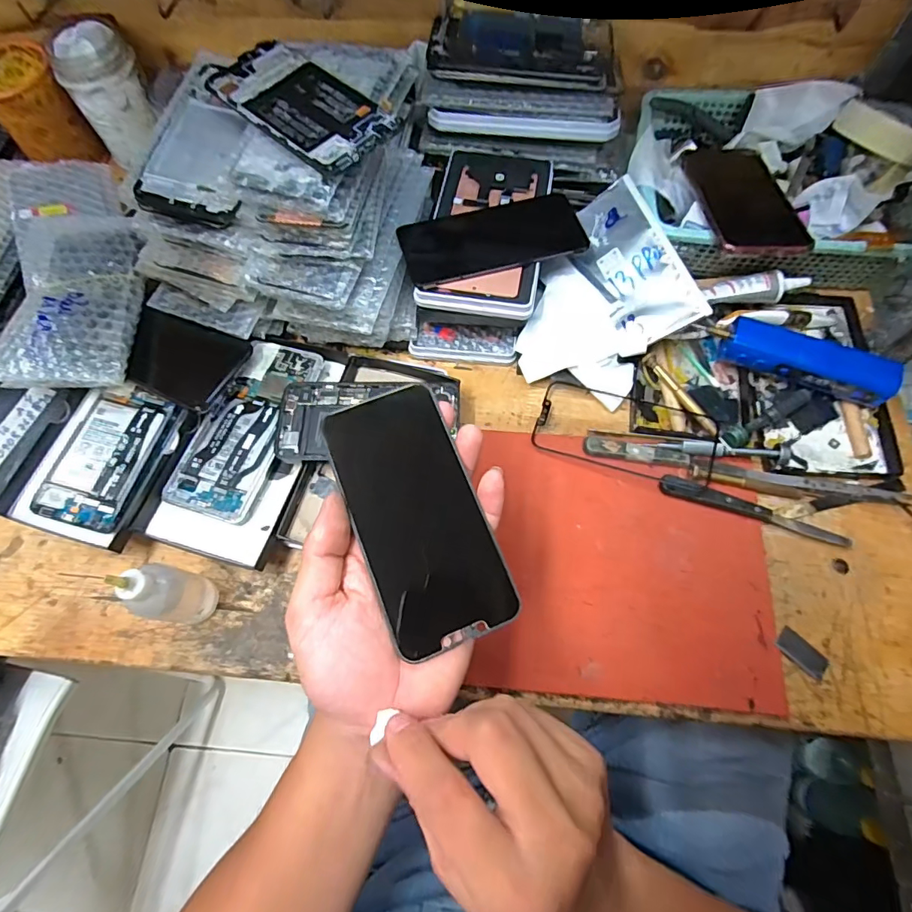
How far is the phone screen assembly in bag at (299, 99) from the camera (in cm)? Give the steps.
Edges: (236, 58), (369, 150)
True size parallel to the image plane: about 11.8 cm
Size in pixels = sqrt((369 - 236)^2 + (150 - 58)^2) = 162 px
Focal length: about 490 px
Distance = focal length * true size / size in pixels = 490 * 11.8 / 162 = 35.7 cm
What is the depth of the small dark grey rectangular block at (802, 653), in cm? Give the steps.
Edges: (778, 634), (825, 673)
True size parallel to the image plane: about 4.5 cm
Size in pixels = sqrt((825 - 778)^2 + (673 - 634)^2) = 61 px
Distance = focal length * true size / size in pixels = 490 * 4.5 / 61 = 36.1 cm
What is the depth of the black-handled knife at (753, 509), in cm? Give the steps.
Edges: (658, 481), (850, 540)
True size parallel to the image plane: about 16.3 cm
Size in pixels = sqrt((850 - 658)^2 + (540 - 481)^2) = 201 px
Distance = focal length * true size / size in pixels = 490 * 16.3 / 201 = 39.7 cm
